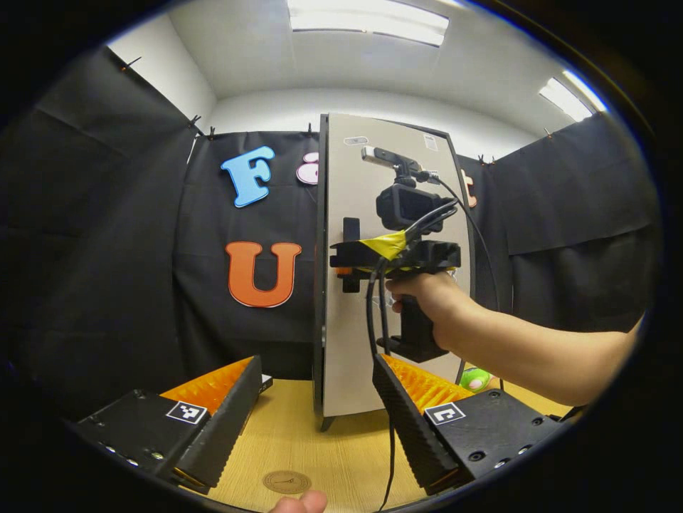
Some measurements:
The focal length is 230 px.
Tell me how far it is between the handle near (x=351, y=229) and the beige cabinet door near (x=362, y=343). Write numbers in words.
Twenty-seven centimetres.
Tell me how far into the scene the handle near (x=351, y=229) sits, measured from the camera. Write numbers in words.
Forty-five centimetres.
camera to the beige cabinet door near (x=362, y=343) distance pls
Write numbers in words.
Forty-four centimetres.
